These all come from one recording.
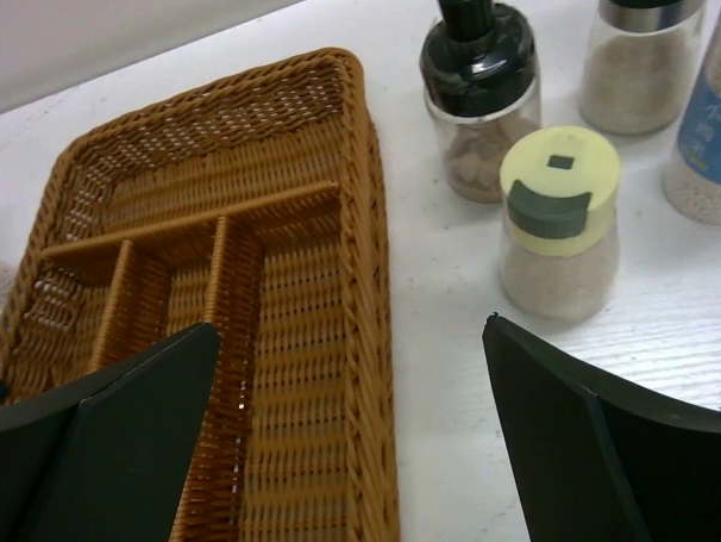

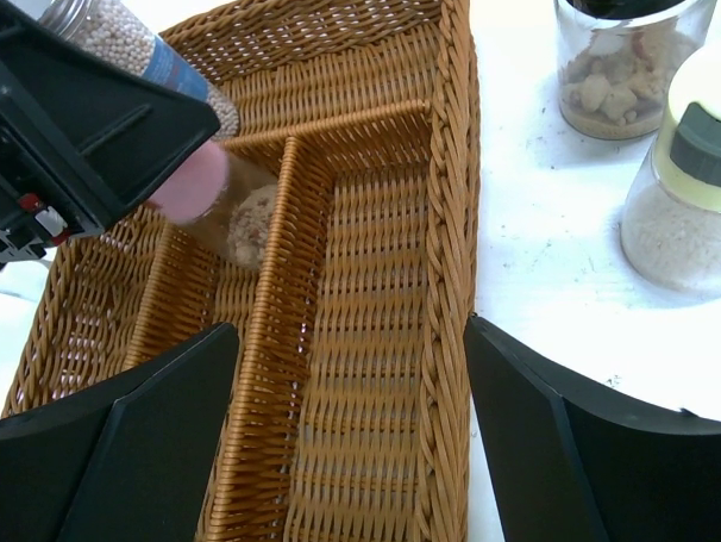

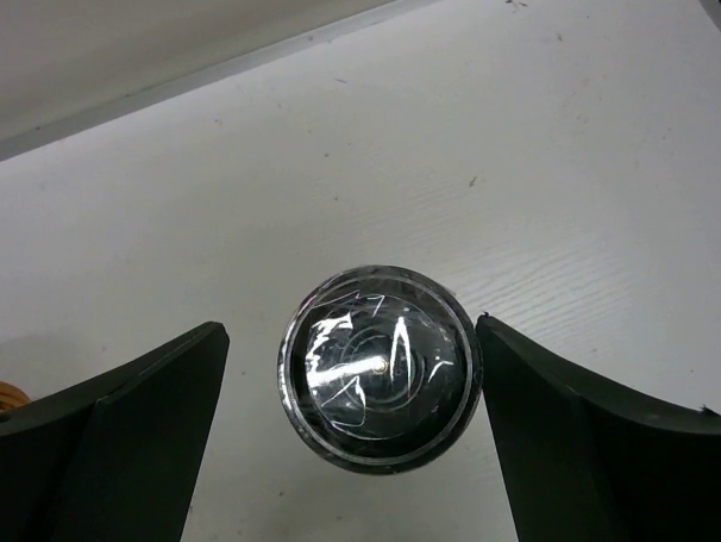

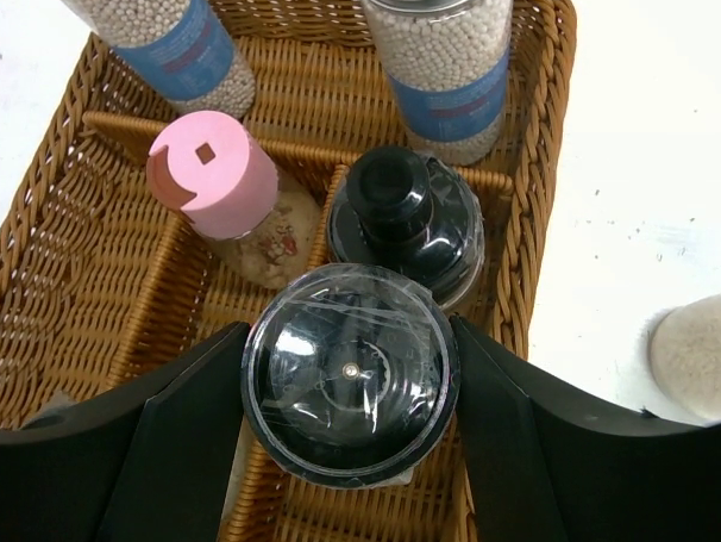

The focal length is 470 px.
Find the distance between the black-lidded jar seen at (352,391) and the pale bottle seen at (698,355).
19.2 cm
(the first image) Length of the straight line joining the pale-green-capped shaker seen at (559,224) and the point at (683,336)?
11.9 cm
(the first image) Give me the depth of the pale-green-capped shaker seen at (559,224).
18.6 cm
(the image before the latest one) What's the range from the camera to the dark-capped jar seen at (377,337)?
14.3 cm
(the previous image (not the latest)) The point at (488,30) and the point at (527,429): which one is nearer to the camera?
the point at (527,429)
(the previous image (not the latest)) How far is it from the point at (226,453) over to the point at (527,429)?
21.2 cm
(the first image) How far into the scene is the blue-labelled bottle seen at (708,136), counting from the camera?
22.4 cm
